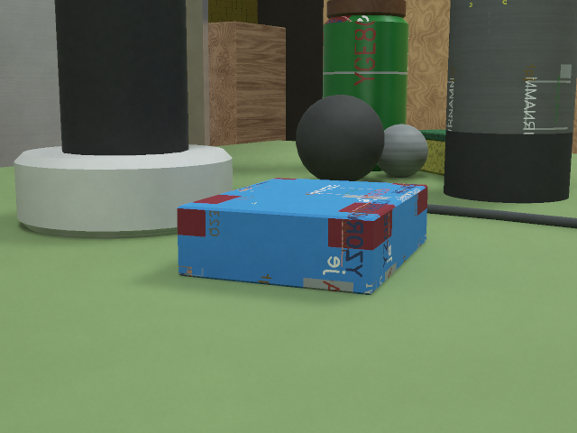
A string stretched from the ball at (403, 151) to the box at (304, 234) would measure 30.8 cm.
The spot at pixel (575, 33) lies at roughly 42.8 cm from the camera.
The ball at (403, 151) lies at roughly 53.5 cm from the camera.
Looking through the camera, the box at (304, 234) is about 24.1 cm away.
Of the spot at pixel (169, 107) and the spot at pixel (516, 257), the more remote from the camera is the spot at pixel (169, 107).
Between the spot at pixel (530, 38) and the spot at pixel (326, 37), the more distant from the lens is the spot at pixel (326, 37).
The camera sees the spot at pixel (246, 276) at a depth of 25.1 cm.
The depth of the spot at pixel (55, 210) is 32.6 cm.
